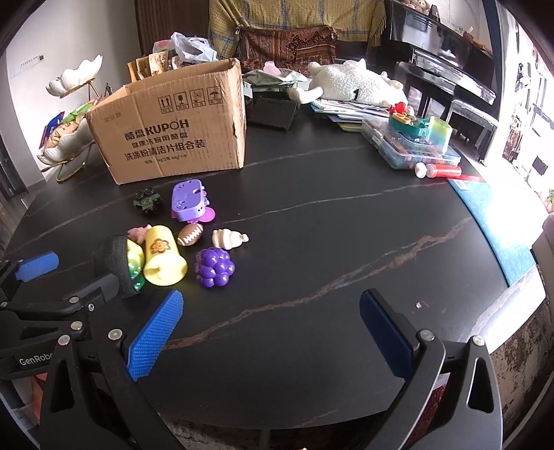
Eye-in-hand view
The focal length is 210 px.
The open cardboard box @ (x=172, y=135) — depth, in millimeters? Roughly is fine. 248 millimetres
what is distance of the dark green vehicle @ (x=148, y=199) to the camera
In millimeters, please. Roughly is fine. 244 millimetres
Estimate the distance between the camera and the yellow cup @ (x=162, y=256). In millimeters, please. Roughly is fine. 170 millimetres
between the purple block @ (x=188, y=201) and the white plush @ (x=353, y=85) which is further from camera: the white plush
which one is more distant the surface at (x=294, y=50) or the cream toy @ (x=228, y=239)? the surface at (x=294, y=50)
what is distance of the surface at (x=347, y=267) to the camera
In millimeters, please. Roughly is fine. 207 millimetres
